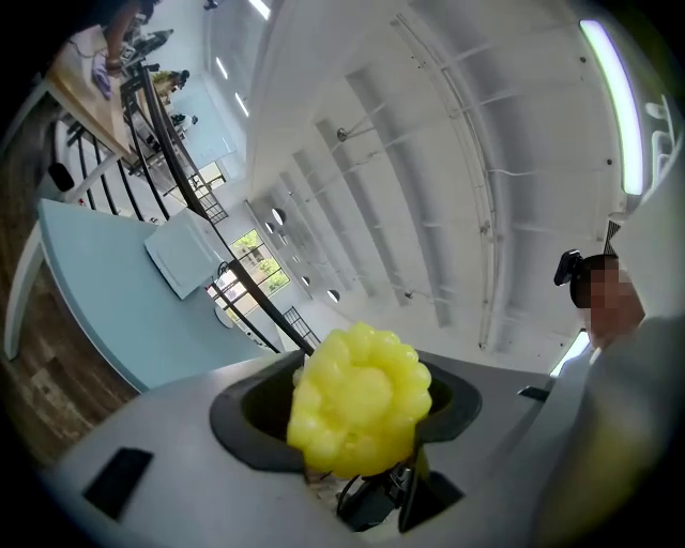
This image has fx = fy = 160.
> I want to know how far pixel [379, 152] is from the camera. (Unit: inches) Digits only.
91.0
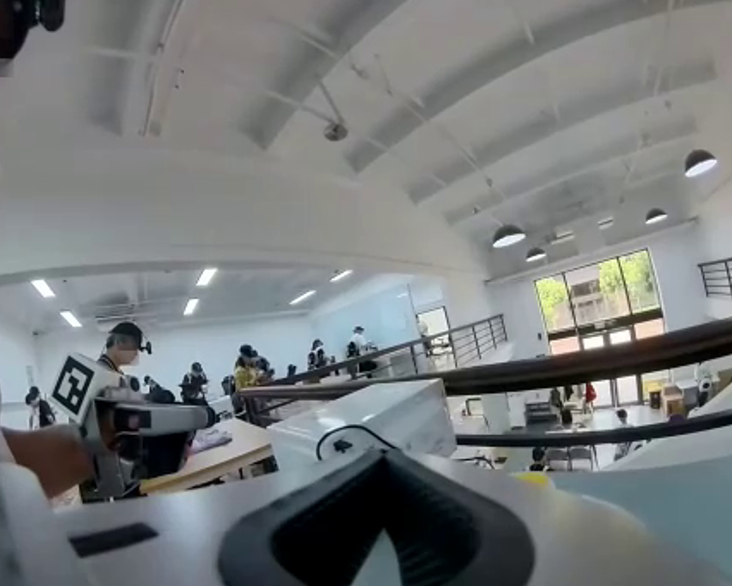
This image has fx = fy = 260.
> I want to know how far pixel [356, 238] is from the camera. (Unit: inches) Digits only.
138.2
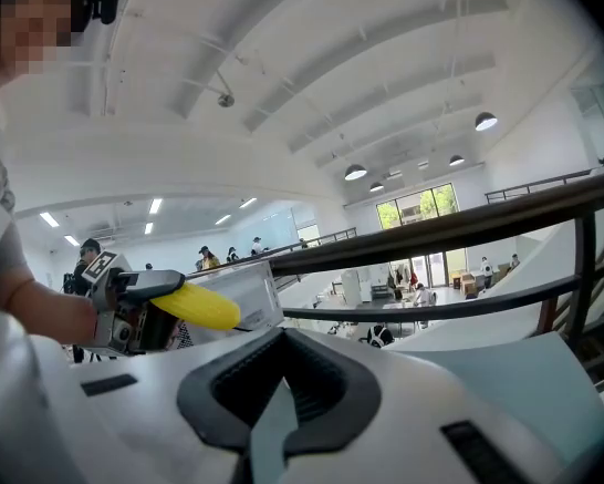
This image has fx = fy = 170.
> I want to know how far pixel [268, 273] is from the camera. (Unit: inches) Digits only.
22.8
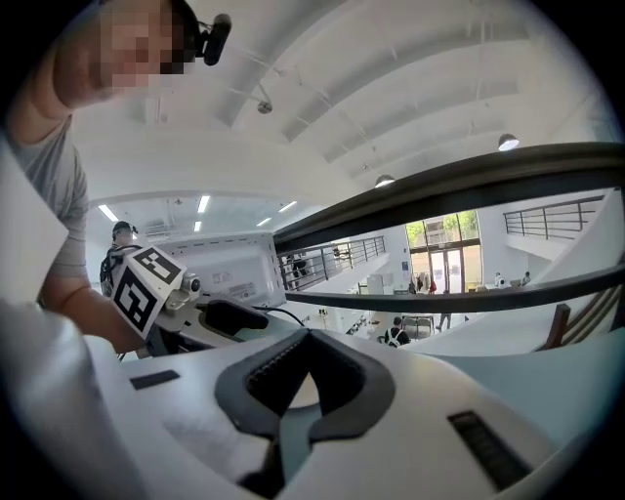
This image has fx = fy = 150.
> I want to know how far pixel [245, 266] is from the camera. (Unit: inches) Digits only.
14.7
